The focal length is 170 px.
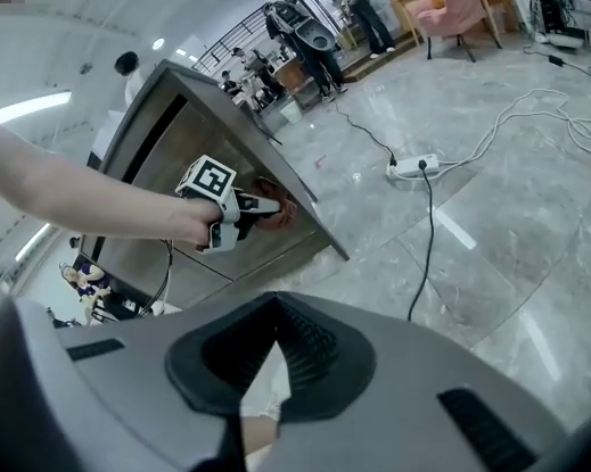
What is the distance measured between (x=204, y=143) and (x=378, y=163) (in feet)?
2.659

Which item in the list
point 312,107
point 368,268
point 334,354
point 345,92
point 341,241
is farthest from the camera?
point 312,107

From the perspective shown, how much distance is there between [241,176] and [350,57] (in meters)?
3.414

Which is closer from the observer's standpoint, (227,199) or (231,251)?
(227,199)

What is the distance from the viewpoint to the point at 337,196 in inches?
33.64

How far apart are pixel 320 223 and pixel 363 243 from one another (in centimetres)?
23.2

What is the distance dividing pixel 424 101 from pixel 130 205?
1.478 m

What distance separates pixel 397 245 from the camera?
553mm

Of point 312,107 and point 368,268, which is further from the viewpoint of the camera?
point 312,107

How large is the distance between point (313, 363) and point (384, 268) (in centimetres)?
54.7

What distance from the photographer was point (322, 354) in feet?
0.234

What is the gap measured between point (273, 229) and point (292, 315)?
285 mm

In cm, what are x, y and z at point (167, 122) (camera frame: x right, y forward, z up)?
(-24.4, 23.9, 21.4)

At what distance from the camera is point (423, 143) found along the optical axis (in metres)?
0.669

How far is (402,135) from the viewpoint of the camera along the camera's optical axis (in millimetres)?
780

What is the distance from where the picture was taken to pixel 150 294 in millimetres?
617

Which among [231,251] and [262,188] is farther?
[231,251]

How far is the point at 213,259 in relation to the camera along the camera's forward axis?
0.522 metres

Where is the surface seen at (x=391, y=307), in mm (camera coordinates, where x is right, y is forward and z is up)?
(282, 475, -216)

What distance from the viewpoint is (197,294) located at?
652mm

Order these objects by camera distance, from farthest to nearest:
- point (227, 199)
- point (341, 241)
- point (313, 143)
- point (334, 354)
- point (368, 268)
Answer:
point (313, 143), point (341, 241), point (368, 268), point (227, 199), point (334, 354)

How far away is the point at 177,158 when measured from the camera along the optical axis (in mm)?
292

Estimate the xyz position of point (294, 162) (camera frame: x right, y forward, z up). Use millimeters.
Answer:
(-4, 1398, 631)
